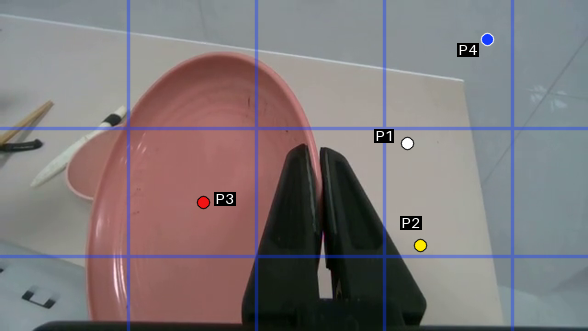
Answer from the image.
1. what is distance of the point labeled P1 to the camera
528 mm, roughly.
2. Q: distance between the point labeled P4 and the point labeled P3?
Approximately 630 mm.
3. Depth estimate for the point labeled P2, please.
Maybe 405 mm.
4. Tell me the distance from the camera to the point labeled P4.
564 mm from the camera.
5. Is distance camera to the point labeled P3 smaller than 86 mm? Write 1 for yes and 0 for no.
0
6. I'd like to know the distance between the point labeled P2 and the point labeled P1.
~192 mm
